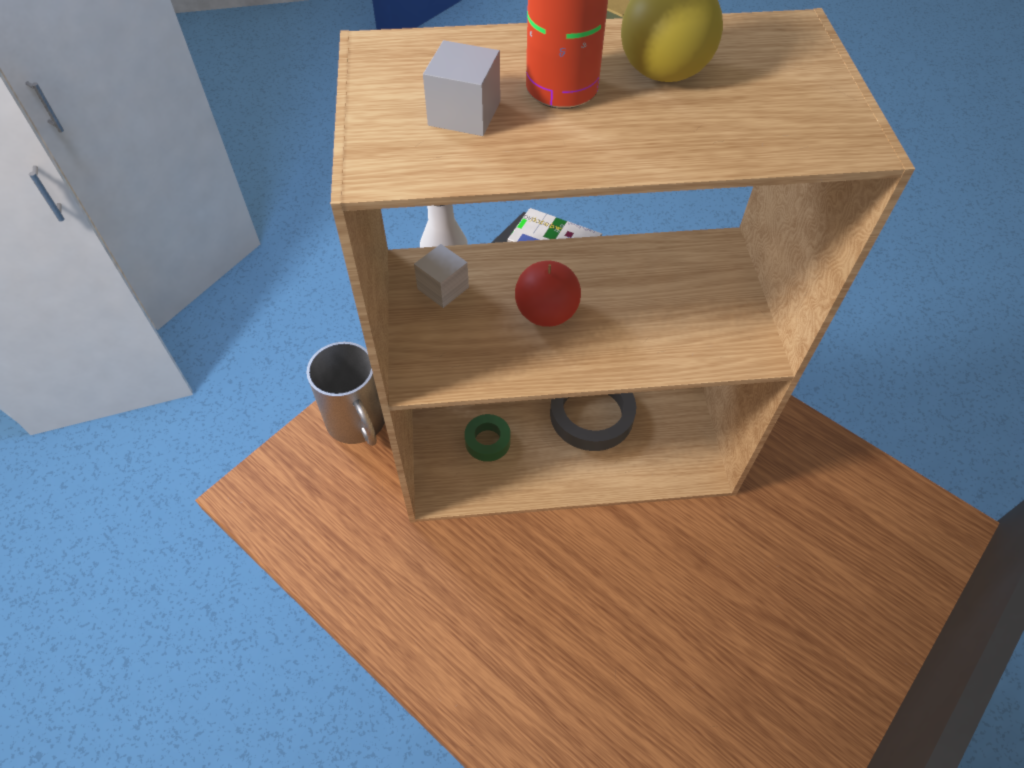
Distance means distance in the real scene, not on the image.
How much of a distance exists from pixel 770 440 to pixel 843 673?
28.4cm

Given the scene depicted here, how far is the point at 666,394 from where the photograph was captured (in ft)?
3.288

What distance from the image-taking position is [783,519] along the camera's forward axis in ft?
2.989

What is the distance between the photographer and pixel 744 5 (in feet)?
9.818

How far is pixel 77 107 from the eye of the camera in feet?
5.212

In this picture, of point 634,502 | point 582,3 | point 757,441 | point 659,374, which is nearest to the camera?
point 582,3

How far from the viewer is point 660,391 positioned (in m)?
1.005

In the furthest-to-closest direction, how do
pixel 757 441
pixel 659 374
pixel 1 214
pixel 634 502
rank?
pixel 1 214 → pixel 634 502 → pixel 757 441 → pixel 659 374

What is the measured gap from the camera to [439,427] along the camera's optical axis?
0.972 metres

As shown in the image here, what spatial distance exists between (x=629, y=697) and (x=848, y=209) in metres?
0.519

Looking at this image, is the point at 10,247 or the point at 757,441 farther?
the point at 10,247

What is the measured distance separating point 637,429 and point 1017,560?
1.366ft

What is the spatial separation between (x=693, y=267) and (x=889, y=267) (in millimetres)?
1693

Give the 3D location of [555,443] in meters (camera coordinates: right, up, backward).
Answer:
(0.054, -0.074, -0.960)

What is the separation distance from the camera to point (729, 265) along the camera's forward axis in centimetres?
80.1

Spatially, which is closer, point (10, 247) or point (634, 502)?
point (634, 502)

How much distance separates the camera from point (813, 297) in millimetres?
670

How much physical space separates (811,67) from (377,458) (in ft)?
2.077

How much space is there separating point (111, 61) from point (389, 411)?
52.91 inches

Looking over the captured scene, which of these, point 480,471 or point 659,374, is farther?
point 480,471

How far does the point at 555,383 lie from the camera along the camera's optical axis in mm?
716

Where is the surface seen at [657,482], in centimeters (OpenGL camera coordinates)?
(17.5, -11.9, -93.0)

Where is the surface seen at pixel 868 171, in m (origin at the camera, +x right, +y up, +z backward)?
(0.240, 0.143, -0.520)
